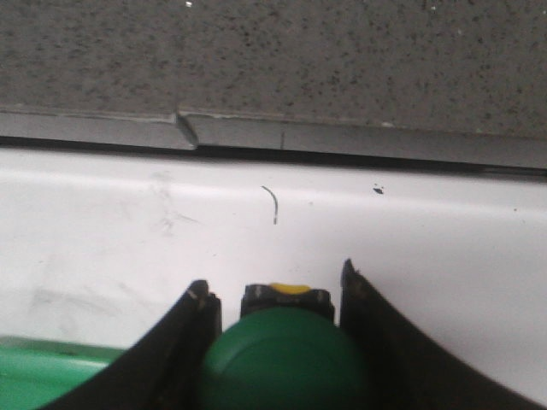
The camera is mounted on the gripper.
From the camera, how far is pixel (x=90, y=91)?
20.1 cm.

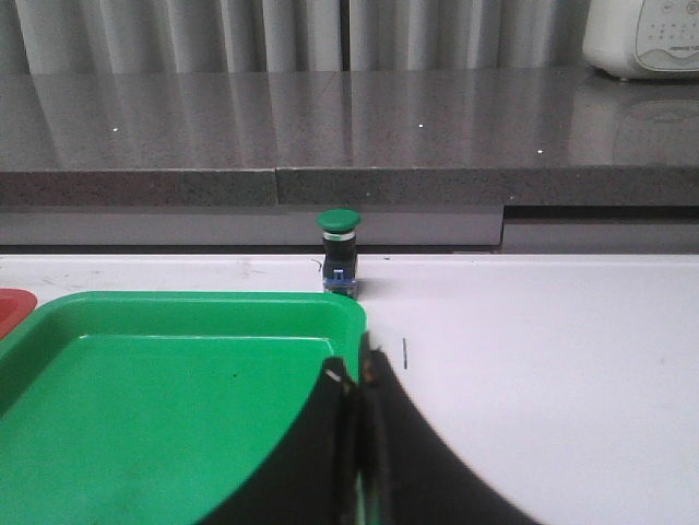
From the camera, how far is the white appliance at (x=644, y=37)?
78.6 cm.

